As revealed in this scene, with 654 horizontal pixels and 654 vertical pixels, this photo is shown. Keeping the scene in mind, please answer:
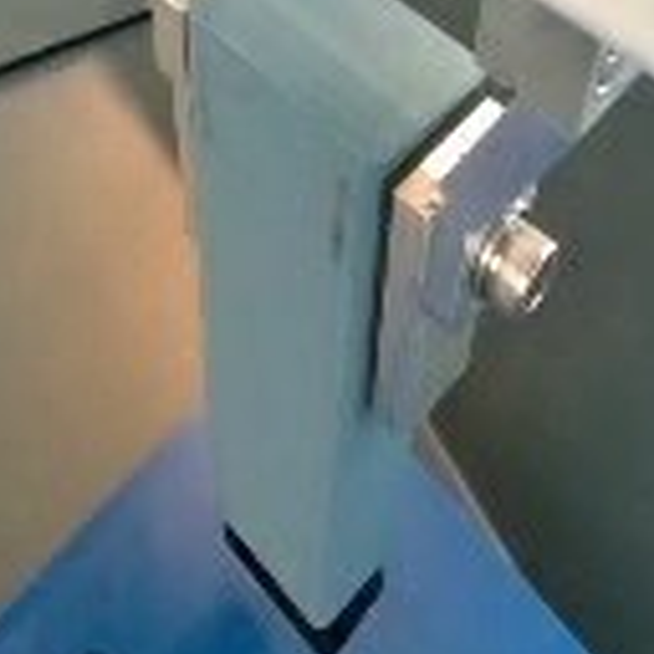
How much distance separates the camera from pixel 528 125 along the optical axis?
0.361ft

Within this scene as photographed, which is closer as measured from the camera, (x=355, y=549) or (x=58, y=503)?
(x=355, y=549)

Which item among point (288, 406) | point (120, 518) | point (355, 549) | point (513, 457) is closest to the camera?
point (288, 406)

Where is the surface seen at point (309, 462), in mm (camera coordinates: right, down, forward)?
(-3, 19, 147)

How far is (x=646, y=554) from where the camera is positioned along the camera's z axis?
26.5cm

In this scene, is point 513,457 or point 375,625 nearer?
point 375,625

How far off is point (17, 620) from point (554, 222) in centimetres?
19.3

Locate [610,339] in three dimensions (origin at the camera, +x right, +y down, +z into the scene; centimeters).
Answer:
(9.2, 0.4, 26.5)

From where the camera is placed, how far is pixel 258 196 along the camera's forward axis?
127 millimetres

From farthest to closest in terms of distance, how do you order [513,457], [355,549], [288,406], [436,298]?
[513,457], [355,549], [288,406], [436,298]

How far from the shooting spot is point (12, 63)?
360 millimetres

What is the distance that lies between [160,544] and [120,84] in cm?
20.2

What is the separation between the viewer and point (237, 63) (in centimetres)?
11.8

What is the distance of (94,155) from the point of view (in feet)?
1.139

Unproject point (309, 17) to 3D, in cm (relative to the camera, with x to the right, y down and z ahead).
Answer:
(-0.3, -3.4, 12.1)

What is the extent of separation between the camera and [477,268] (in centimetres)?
11.2

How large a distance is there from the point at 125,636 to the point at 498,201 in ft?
0.475

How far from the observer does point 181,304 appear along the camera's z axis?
322 mm

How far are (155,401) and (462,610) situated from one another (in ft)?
0.431

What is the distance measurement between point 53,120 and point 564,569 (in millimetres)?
254

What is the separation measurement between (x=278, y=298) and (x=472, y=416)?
186mm

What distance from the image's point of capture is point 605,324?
0.266m
